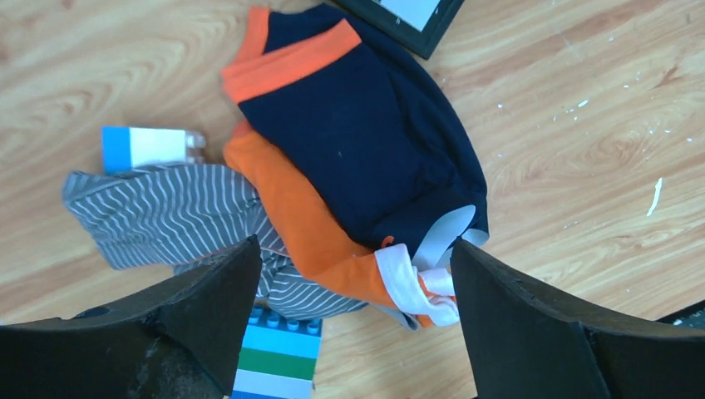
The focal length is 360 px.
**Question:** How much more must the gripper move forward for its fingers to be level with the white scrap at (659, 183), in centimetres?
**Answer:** About 12.8 centimetres.

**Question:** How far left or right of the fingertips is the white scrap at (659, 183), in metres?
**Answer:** Right by 0.262 metres.

